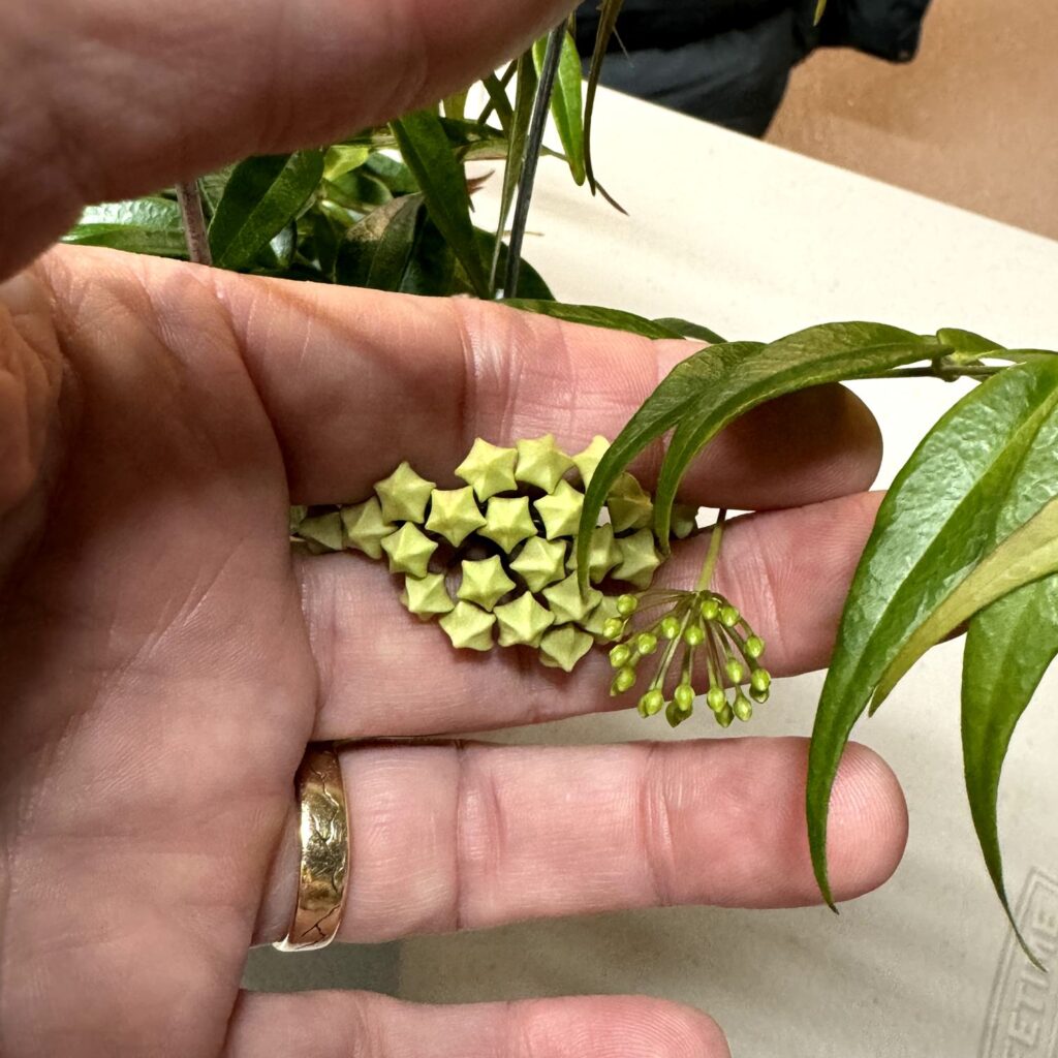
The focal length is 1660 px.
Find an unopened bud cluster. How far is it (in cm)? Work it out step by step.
Position in the image: (503, 545)
Edge pixels: (291, 526), (659, 561)
Span in pixels = √((659 − 291)² + (561 − 526)²) = 370 px
Actual span ≈ 3.9 cm
Distance = focal length × actual span / span in pixels = 1660 × 3.9 / 370 = 17.5 cm
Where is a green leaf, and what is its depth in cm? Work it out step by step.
Position in the image: (781, 380)
Edge pixels: (654, 497), (885, 325)
Span in pixels = √((885 − 654)² + (497 − 325)²) = 288 px
Actual span ≈ 2.6 cm
Distance = focal length × actual span / span in pixels = 1660 × 2.6 / 288 = 15.0 cm
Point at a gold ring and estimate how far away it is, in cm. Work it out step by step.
Position in the image: (319, 851)
Edge pixels: (311, 950), (328, 744)
Span in pixels = √((328 − 311)² + (950 − 744)²) = 207 px
Actual span ≈ 2.3 cm
Distance = focal length × actual span / span in pixels = 1660 × 2.3 / 207 = 18.4 cm
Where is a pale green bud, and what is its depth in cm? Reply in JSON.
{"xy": [489, 470], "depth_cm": 17.4}
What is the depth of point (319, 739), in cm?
18.7
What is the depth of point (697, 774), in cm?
18.7
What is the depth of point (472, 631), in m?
0.178
